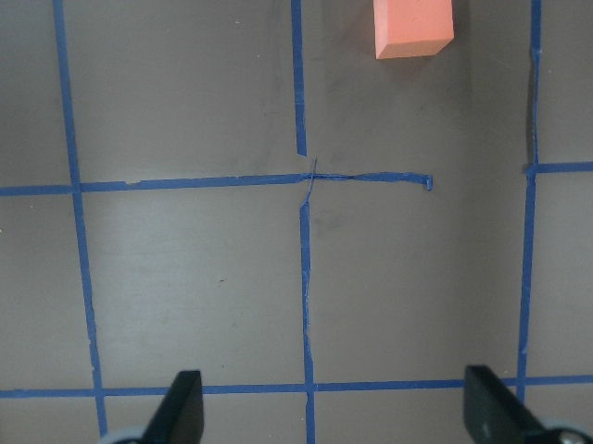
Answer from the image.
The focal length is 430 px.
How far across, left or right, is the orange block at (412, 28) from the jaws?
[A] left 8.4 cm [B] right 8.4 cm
B

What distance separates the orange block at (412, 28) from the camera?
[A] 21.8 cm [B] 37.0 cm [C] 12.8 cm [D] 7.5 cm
B

